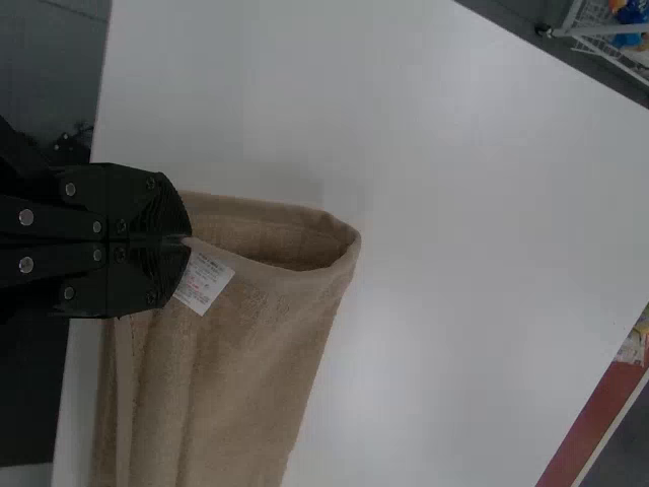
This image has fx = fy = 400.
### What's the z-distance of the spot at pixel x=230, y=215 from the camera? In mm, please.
250mm or so.

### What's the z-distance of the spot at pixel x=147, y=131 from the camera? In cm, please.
Maybe 22cm.

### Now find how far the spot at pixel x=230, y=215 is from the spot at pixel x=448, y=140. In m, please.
Just about 0.16m.

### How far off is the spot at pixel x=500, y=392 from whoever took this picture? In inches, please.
Looks like 18in.

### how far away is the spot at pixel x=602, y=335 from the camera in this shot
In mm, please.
Estimated at 475mm.

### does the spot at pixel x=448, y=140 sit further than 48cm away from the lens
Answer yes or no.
no

